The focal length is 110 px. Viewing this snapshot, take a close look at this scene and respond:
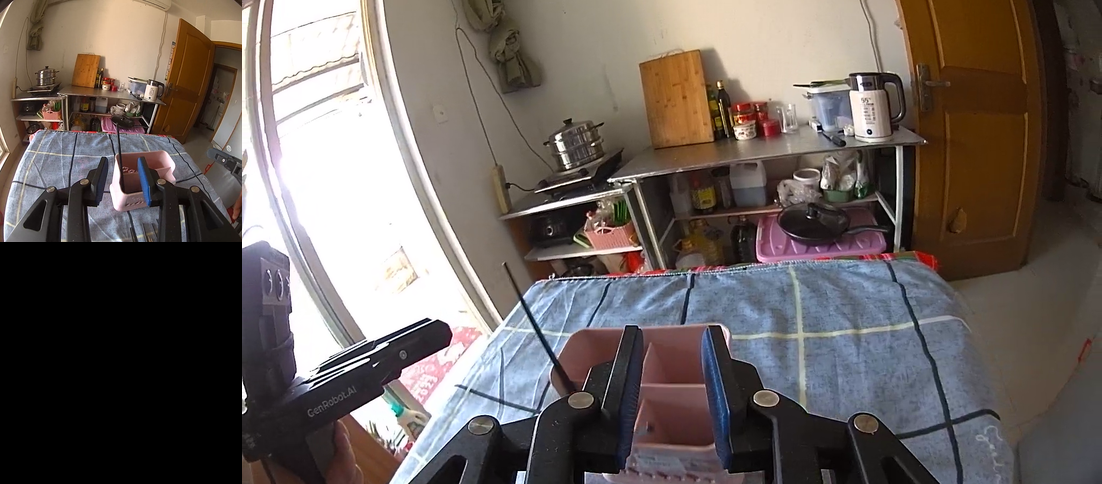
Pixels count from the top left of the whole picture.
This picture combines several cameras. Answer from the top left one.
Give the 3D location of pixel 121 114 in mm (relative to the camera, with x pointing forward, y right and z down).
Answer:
(1499, 13, -79)

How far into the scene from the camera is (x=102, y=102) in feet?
4.848

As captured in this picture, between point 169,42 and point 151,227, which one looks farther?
point 169,42

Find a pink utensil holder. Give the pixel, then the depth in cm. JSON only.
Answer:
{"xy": [130, 201], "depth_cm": 22.5}

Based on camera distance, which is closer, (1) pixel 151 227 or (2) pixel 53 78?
(1) pixel 151 227

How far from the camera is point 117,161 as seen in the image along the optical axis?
0.792 ft

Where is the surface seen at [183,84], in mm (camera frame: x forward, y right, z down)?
(1327, 835, -503)

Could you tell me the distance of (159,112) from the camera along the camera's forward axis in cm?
146.7

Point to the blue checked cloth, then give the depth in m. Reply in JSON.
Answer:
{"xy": [60, 158], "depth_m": 0.368}

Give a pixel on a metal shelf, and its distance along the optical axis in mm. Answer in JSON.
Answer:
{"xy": [110, 95], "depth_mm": 1229}

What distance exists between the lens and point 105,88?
1.389 meters

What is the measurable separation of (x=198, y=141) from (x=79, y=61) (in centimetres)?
274.0

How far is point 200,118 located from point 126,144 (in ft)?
10.706

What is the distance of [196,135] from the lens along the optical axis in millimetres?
2387

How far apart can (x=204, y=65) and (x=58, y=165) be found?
1.972m

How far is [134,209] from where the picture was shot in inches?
9.80

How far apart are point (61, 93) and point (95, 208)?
1.071 metres

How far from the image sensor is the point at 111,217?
21.8 centimetres

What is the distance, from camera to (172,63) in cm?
118.3
